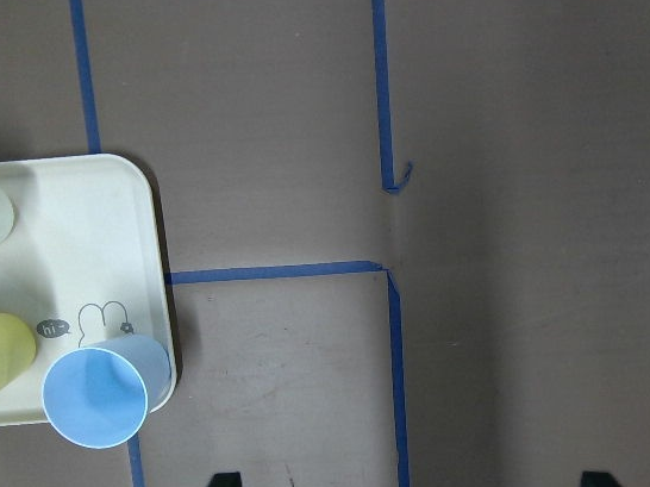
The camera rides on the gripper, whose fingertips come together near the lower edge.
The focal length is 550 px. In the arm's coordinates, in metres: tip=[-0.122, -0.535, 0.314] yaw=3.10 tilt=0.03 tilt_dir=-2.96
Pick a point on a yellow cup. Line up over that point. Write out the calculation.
Yellow cup: pixel (11, 338)
Spot straight below the gripper: (379, 311)
Gap right in the image ≈ -0.296 m
Gap up in the image ≈ -0.009 m
Image right, in the arm's axes = (cos(yaw), sin(yaw)) = (cos(3.10), sin(3.10)) = (-0.999, 0.042)
Image up, in the arm's axes = (-sin(yaw), cos(yaw)) = (-0.042, -0.999)
Move = gap right × image right + gap up × image up = -0.296 × (-0.999, 0.042) + (-0.009) × (-0.042, -0.999) = (0.296, -0.003) m
New position = tip + move = (-0.122, -0.535) + (0.296, -0.003) = (0.174, -0.538) m
Distance to move = √(0.296² + (-0.003)²) = 0.296 m
Already lined up (within 0.02 m)? 0.296 ≥ 0.02, so no
